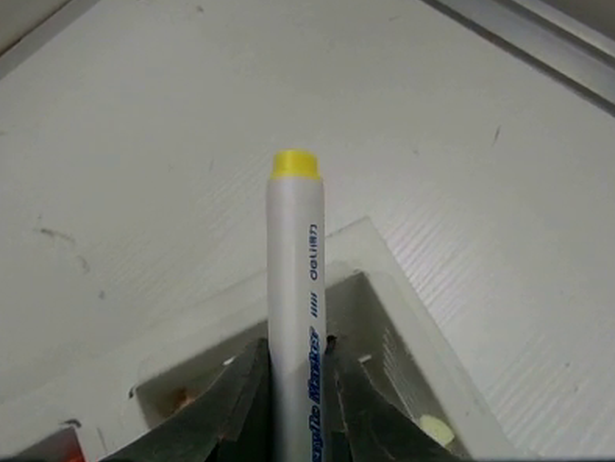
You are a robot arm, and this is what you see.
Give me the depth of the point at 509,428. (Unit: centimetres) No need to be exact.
28
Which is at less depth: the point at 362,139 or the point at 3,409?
point at 3,409
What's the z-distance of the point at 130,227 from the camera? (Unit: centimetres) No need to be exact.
35
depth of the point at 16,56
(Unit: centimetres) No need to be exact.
42
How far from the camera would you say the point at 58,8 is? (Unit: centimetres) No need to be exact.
44
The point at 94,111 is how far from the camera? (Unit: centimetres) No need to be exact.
39
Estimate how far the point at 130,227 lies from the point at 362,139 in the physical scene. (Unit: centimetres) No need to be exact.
14
